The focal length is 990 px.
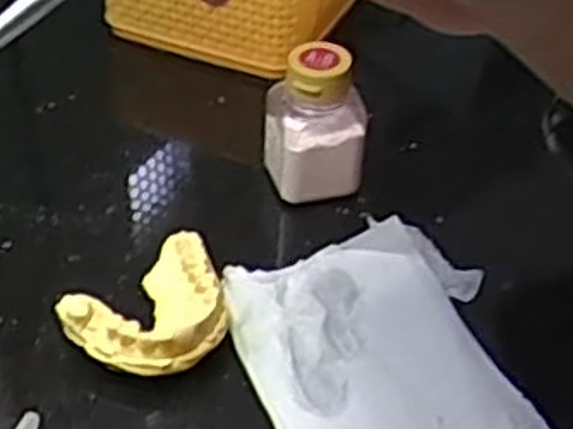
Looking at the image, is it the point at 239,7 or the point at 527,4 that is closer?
the point at 527,4

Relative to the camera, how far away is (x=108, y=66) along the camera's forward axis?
1.798ft

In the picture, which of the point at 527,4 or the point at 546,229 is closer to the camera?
the point at 527,4

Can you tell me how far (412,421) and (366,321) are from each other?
0.174 ft

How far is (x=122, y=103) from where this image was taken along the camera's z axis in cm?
56.0

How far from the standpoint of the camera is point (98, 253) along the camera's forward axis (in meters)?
0.455

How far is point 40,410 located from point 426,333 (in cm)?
16.4

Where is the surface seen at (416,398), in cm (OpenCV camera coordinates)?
(5.1, 7.4, 39.9)

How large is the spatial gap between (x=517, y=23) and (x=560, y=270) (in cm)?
24.1

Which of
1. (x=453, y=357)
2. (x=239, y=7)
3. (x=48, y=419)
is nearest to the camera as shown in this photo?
(x=48, y=419)

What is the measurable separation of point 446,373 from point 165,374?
0.115m

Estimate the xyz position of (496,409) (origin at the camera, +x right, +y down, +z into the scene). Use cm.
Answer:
(8.3, 7.7, 39.9)

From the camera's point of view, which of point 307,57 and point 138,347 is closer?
point 138,347

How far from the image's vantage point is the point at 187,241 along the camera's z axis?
424 mm

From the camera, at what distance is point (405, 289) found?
44.3 centimetres

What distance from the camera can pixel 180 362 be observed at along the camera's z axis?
391 millimetres

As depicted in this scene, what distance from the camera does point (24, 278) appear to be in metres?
0.442

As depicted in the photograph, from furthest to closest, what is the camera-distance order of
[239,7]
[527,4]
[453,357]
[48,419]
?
[239,7] > [453,357] > [48,419] > [527,4]

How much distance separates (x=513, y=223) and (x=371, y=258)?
0.286ft

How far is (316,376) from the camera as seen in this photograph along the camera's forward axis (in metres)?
0.403

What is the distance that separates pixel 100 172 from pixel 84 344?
0.440 feet

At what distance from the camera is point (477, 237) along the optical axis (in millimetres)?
506

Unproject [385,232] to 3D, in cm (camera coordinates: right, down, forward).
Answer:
(4.5, 0.8, 45.6)
